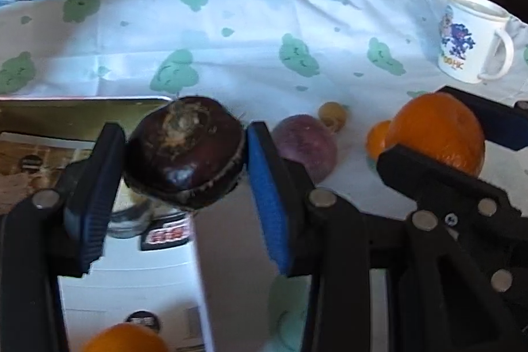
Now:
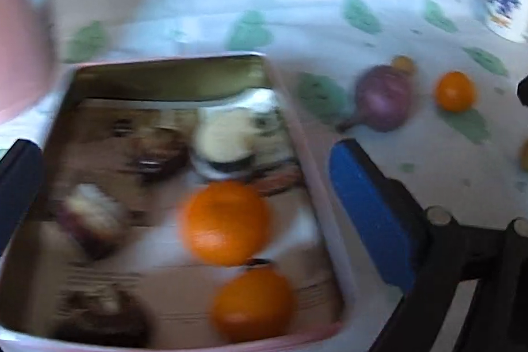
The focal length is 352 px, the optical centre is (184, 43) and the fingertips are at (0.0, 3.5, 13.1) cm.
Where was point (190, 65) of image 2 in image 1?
[97, 105]
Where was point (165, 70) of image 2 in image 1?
[74, 109]
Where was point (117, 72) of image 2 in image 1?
[24, 109]
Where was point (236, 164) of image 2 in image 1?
[133, 212]
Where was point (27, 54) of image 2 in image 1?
out of view
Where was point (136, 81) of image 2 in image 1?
[47, 118]
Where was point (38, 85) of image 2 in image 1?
out of view
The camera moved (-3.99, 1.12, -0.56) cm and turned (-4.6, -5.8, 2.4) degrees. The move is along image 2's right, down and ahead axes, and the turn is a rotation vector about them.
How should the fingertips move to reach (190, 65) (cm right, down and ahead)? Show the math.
In image 1: (97, 105)
Lens distortion: small
Corrected for the turn = (97, 105) rotated by (4.6, 5.8, -2.4) degrees = (137, 78)
Shift in x = 137 - 190 = -53 px
Pixels from centre = 137 - 184 = -47 px
Depth = (focal length * move right - pixels from centre * move ahead) / shift = (352 * (-3.99) - (-47) * (-0.56)) / (-53) = (-1404.48 - 26.32) / (-53) = -1430.8 / (-53) = 27.0 cm
Right of the camera = (x - centre x) * depth / focal length = (190 - 184) * 27.0 / 352 = 0.5 cm
Down from the camera = (y - centre y) * depth / focal length = (65 - 43) * 27.0 / 352 = 1.7 cm
From the fingertips = (right, down, depth) - fingertips = (0.5, 1.7, 27.0) - (0.0, 3.5, 13.1) = (0.5, -1.8, 13.9) cm
Between the fingers? no
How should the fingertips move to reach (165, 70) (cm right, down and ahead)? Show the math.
In image 1: (74, 109)
Lens distortion: too large to triangulate
Depth ~ 26.4 cm
Right of the camera = (x - centre x) * depth / focal length = (165 - 184) * 26.4 / 352 = -1.4 cm
Down from the camera = (y - centre y) * depth / focal length = (70 - 43) * 26.4 / 352 = 2.0 cm
From the fingertips = (right, down, depth) - fingertips = (-1.4, 2.0, 26.4) - (0.0, 3.5, 13.1) = (-1.4, -1.5, 13.3) cm
Between the fingers? no
